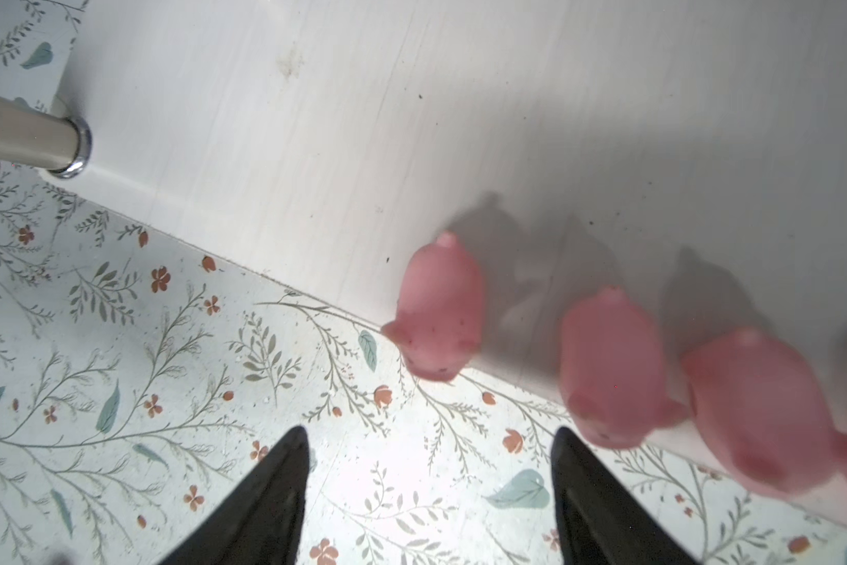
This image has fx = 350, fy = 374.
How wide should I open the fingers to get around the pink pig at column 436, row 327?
3 centimeters
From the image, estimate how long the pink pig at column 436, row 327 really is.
4 centimeters
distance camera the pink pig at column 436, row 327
12 centimeters
